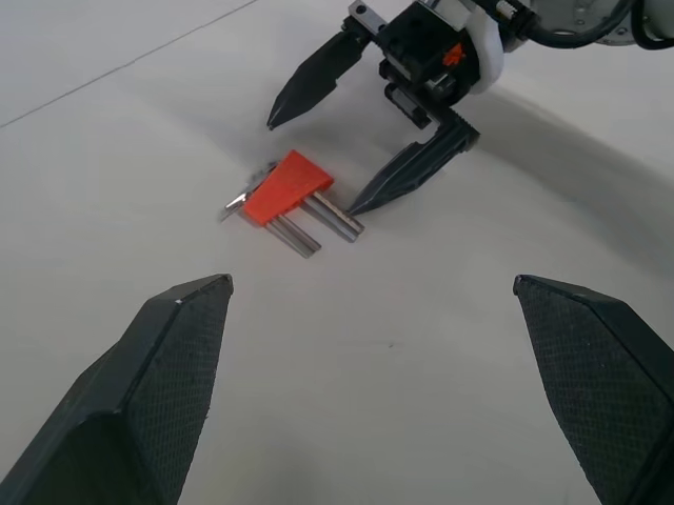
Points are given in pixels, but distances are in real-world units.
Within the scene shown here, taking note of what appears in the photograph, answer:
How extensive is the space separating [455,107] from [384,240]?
5.25 inches

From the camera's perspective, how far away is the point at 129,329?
69 millimetres

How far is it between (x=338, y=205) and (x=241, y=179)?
2.31 inches

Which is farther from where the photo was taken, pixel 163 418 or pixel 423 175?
pixel 423 175

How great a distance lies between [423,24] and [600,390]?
202 millimetres

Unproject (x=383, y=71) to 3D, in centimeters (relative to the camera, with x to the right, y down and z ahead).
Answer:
(2.9, -11.2, 25.1)

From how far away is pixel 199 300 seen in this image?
8.1 centimetres

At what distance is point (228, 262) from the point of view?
21.0 centimetres

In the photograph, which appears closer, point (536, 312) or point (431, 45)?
point (536, 312)

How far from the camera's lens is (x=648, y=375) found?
0.200ft

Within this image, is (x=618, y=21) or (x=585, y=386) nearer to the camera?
(x=585, y=386)

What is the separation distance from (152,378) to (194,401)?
0.017 m

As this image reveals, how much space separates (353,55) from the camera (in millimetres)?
247

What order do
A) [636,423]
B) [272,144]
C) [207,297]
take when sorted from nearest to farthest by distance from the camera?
[636,423] < [207,297] < [272,144]

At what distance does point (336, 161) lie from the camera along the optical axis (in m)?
0.258

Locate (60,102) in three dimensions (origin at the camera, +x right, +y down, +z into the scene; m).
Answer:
(-0.175, -0.098, 0.263)

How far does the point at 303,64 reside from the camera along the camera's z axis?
0.250 meters

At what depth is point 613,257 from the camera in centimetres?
24.0

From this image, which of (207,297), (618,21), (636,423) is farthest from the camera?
(618,21)

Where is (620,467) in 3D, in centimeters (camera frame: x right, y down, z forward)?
(4.5, 3.4, 6.6)

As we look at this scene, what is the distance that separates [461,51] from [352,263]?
4.83 inches

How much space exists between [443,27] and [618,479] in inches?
8.26

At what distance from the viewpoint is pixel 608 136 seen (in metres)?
0.311
